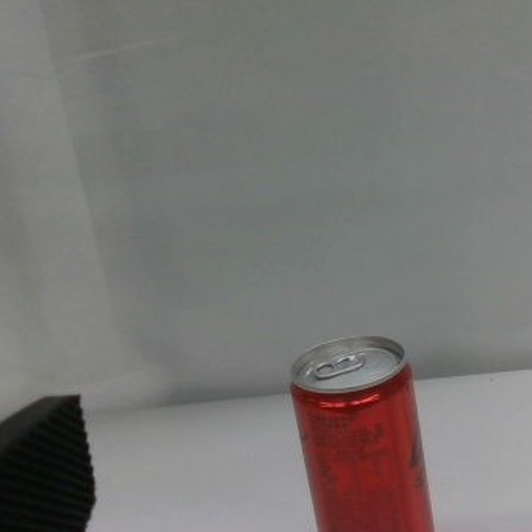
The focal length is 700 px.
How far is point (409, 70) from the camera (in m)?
0.540
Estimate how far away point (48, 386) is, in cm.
64.7
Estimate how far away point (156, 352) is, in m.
0.633
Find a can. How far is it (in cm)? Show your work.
Position in the image: (352, 372)
Edge pixels: (302, 447), (418, 430)
Size in the image = √((418 − 302)² + (447 − 430)²) = 117 px
Real size ≈ 5.1 cm
Distance from the camera = focal length × real size / size in the image = 700 × 5.1 / 117 = 30.5 cm
